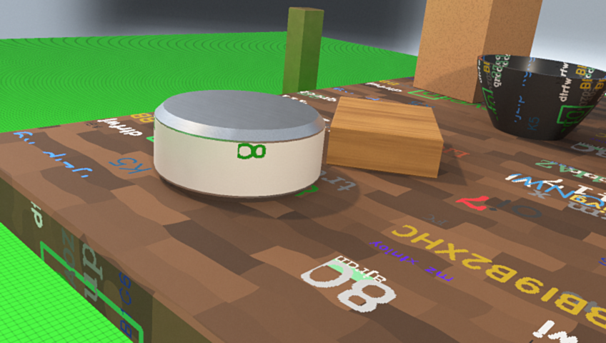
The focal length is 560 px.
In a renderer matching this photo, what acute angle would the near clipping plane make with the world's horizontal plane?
70 degrees.

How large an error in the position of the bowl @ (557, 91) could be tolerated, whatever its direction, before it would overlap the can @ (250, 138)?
166 millimeters.

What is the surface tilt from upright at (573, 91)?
16 degrees.

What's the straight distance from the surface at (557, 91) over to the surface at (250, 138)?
241 millimeters.

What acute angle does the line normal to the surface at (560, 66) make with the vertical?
81 degrees.

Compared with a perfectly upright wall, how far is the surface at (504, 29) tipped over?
0 degrees.

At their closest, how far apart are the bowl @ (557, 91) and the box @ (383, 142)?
61 millimeters.

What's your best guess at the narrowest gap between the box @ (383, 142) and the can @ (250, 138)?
11 millimeters.

